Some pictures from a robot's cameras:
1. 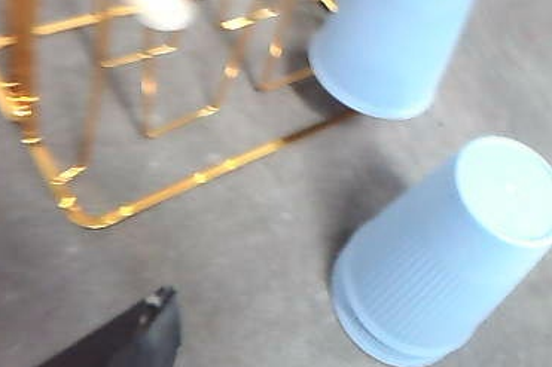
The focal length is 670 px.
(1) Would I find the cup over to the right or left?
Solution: right
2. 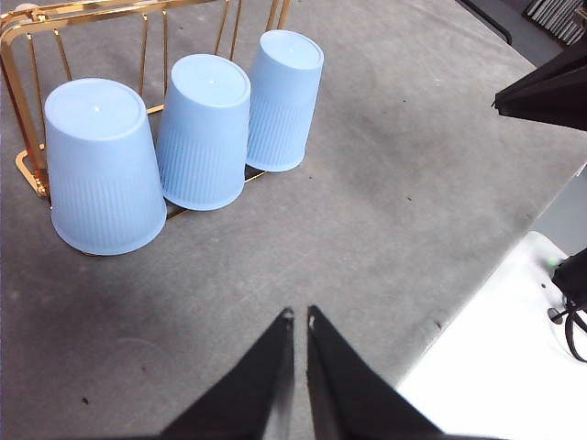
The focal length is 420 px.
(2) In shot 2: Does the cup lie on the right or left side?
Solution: left
